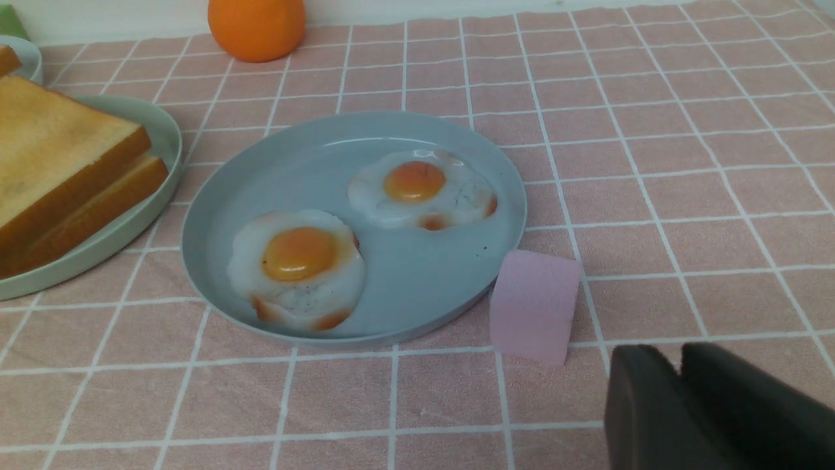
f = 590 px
gripper aperture needed for the pink block @ (534, 303)? No need to be exact. Tell me briefly.
roughly 4 cm
how far away is the sandwich @ (59, 170) from the camera in this shot
No need to be exact. Tell me briefly.
32 cm.
Please report the distance between the lens and the pink block @ (534, 303). No need to be exact. Tell me briefly.
I'd estimate 25 cm.
